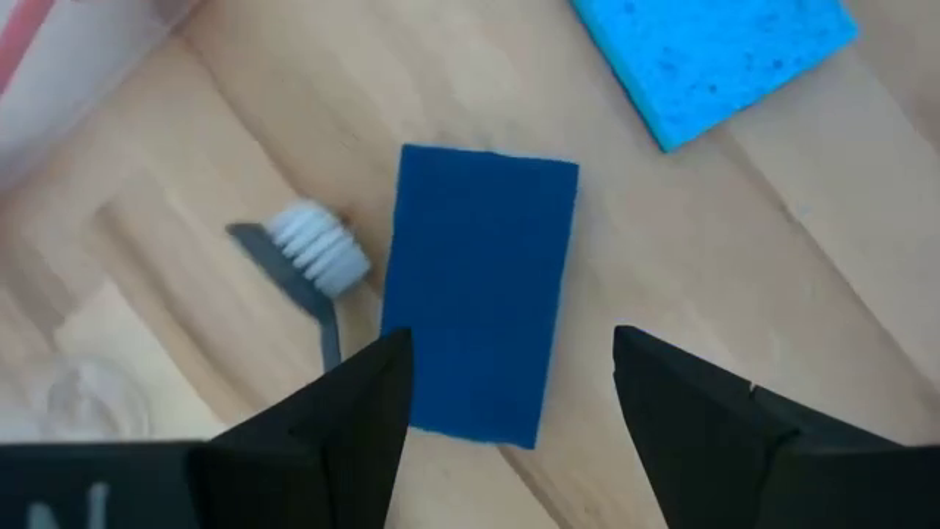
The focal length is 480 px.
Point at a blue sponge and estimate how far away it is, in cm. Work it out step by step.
Pixel: (485, 207)
Edge pixels: (453, 434), (491, 153)
Size in the image = sqrt((491 - 453)^2 + (434 - 153)^2) = 284 px
Real size ≈ 10.4 cm
Depth = focal length * real size / size in the image = 480 * 10.4 / 284 = 17.6 cm
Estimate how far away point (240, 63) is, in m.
0.19
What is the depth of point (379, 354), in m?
0.09
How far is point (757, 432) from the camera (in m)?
0.06
